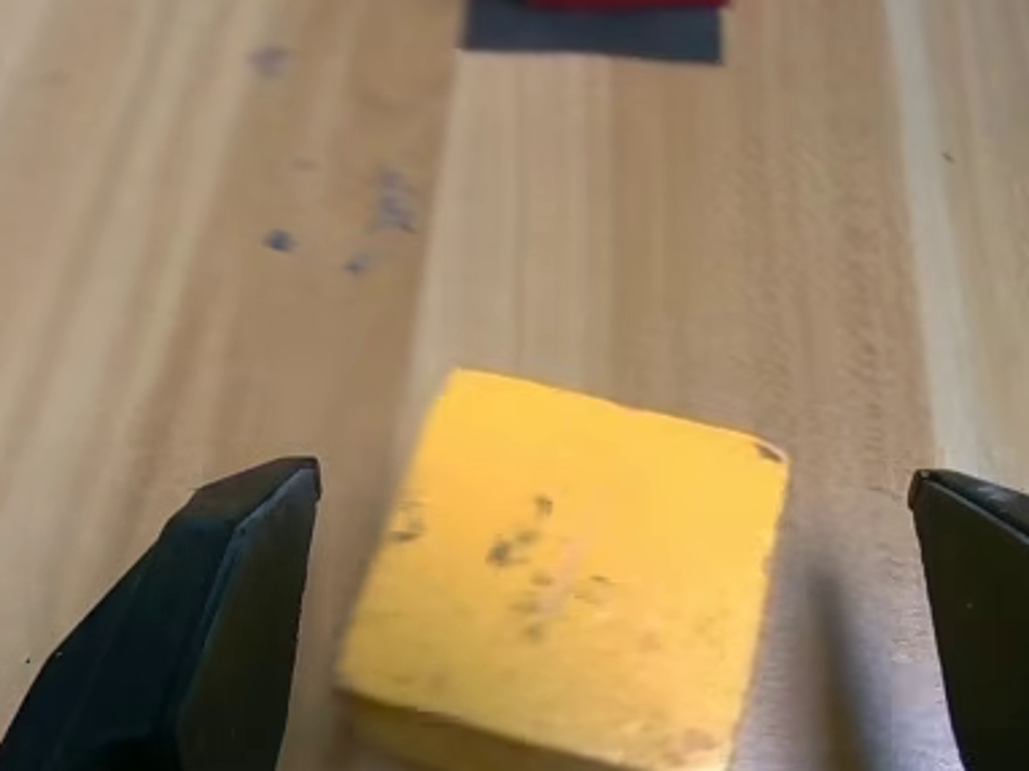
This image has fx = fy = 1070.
(1) How wide does the yellow block measure?
Solution: 0.038 m
